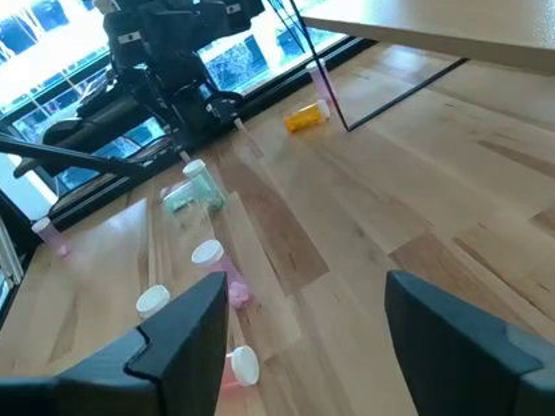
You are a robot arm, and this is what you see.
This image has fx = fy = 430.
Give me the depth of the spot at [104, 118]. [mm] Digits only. 969
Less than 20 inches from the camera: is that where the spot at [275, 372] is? Yep
